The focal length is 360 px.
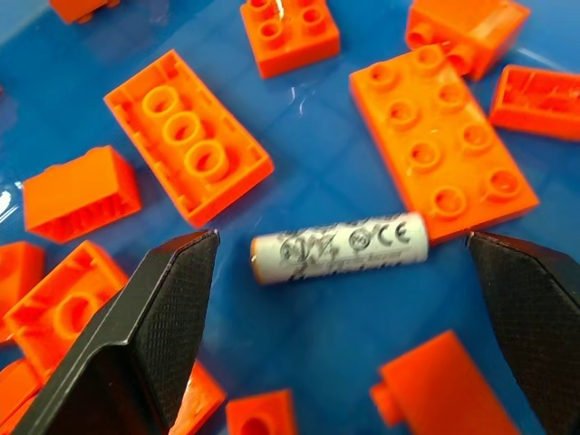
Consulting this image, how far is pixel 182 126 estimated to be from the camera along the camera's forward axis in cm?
11.6

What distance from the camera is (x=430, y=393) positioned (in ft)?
0.269

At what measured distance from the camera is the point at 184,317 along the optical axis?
0.247 feet

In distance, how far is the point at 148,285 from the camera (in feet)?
0.220

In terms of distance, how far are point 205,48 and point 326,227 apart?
9.4cm

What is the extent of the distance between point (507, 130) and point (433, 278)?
5.3 centimetres

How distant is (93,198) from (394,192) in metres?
0.092

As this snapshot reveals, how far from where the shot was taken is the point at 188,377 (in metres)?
0.076

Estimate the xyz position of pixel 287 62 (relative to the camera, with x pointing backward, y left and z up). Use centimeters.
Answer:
(-12.9, -0.1, 5.6)

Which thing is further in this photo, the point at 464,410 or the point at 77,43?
the point at 77,43

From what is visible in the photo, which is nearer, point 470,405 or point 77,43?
point 470,405

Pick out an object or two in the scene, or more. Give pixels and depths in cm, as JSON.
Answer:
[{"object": "battery", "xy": [338, 245], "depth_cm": 9.7}]

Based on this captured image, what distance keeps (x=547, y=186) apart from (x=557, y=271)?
46 millimetres

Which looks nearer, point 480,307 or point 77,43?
point 480,307

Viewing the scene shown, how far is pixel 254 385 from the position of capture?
96 millimetres

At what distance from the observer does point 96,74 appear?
14.9 cm

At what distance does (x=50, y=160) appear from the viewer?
135mm

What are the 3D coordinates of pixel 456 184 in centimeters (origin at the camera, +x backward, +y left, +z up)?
(-9.8, -4.7, 0.9)
